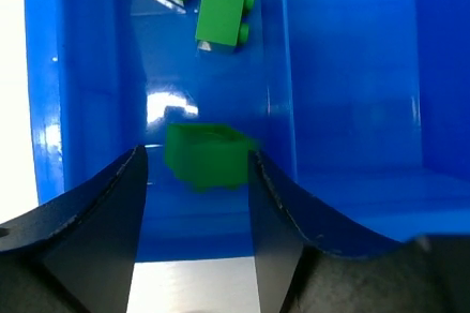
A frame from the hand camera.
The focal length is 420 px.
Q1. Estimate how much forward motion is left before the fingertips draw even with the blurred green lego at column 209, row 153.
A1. The blurred green lego at column 209, row 153 is 1.2 centimetres ahead.

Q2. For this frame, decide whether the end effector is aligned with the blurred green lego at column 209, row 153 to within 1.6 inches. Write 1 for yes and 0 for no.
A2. 1

